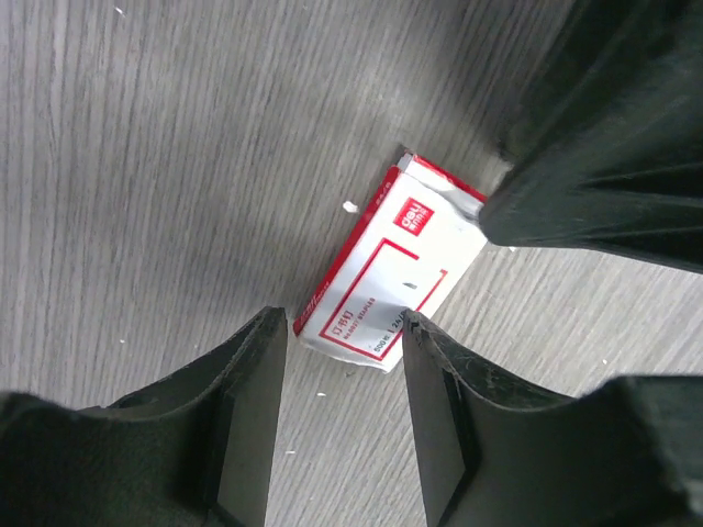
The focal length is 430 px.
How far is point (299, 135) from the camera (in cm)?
13.3
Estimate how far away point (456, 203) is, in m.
0.136
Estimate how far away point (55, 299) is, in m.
0.146
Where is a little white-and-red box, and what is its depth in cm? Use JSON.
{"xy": [415, 238], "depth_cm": 13.8}
